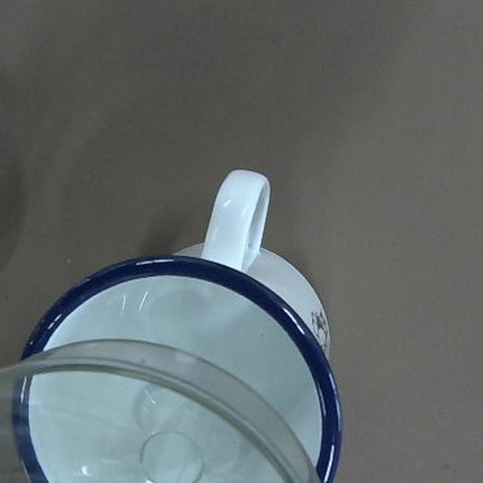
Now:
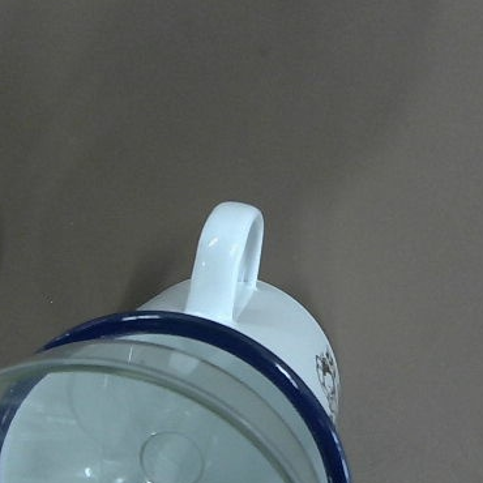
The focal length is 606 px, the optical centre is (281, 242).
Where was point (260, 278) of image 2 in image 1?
[263, 245]
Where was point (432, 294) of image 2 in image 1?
[417, 266]
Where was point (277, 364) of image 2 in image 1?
[285, 309]
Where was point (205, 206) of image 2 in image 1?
[215, 179]
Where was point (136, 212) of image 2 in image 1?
[151, 181]
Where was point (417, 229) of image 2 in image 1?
[406, 206]
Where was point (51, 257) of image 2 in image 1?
[70, 220]
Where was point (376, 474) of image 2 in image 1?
[360, 429]
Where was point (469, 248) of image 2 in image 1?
[452, 226]
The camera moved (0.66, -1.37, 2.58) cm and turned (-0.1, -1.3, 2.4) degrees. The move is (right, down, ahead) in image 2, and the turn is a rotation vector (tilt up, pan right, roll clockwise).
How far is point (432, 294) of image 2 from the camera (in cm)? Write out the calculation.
In image 1: (417, 266)
Lens distortion: small
With the camera's turn undone = (417, 266) rotated by (0.1, 1.3, -2.4) degrees = (432, 259)
Parallax in y = 259 - 294 = -35 px
Pixels from centre = 259 - 242 = 17 px
Depth = (focal length * move down - pixels from centre * move ahead) / parallax = (606 * (-1.37) - 17 * 2.58) / (-35) = (-830.22 - 43.86) / (-35) = -874.08 / (-35) = 25.0 cm
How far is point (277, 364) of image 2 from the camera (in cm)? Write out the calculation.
In image 1: (285, 309)
Lens distortion: small
With the camera's turn undone = (285, 309) rotated by (0.1, 1.3, -2.4) degrees = (302, 307)
Parallax in y = 307 - 364 = -57 px
Pixels from centre = 307 - 242 = 65 px
Depth = (focal length * move down - pixels from centre * move ahead) / parallax = (606 * (-1.37) - 65 * 2.58) / (-57) = (-830.22 - 167.7) / (-57) = -997.92 / (-57) = 17.5 cm
